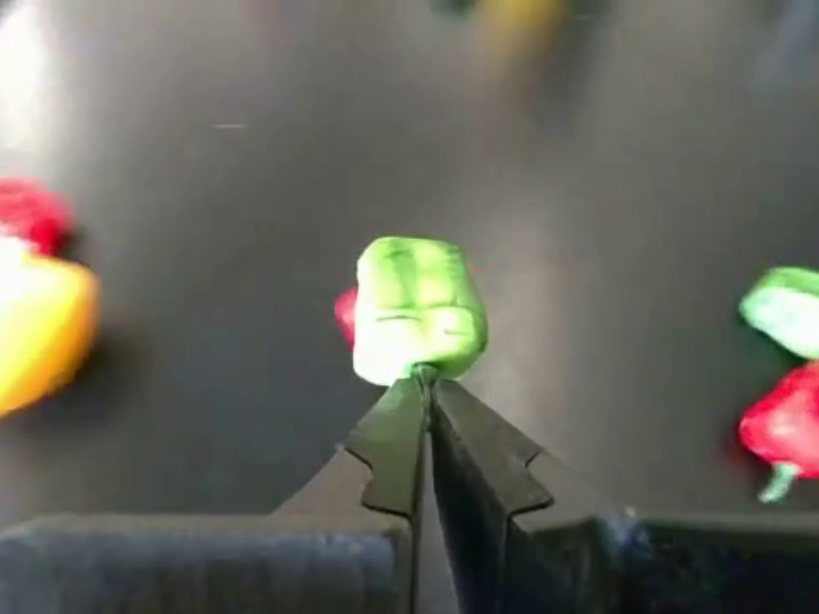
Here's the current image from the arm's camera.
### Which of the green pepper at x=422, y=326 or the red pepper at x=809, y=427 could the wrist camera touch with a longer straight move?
the red pepper

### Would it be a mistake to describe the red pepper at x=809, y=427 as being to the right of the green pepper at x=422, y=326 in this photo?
no

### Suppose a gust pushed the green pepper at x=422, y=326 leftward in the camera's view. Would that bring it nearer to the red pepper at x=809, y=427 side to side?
no

